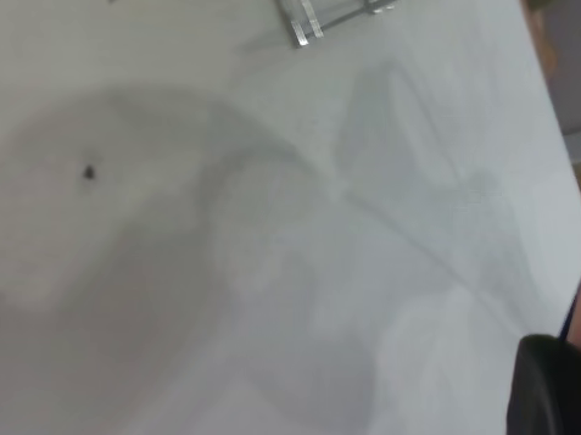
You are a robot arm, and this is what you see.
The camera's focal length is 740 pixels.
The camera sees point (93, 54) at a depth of 25 cm.
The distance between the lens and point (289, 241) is 32 cm.
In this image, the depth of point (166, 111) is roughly 27 cm.
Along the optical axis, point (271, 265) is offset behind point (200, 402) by 5 cm.
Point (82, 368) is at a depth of 22 cm.
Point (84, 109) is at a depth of 24 cm.
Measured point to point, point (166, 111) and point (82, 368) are 10 cm apart.
